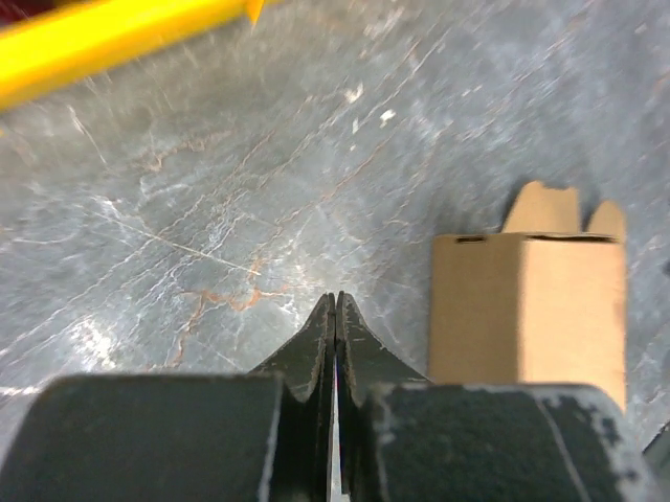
Compared with point (x=109, y=260), is point (x=319, y=347) closer to the camera?
Answer: yes
From the camera's point of view, which is nearer: point (x=131, y=141) or point (x=453, y=217)?
Answer: point (x=131, y=141)
Could you estimate how far point (x=166, y=425) is from the camera? (in cm) Round it.
Answer: 3
What's the distance to point (x=216, y=41) from the camera position? (in cm) Round it.
Answer: 21
what is distance of point (x=475, y=359) to the camera
(in cm) Round it.
Answer: 21
Tell me the distance between point (x=216, y=41) and point (x=319, y=347). (in cm) Round it.
Answer: 18
Let me check the distance from point (x=475, y=359) to point (x=109, y=260). (in cm) Round it.
Answer: 19
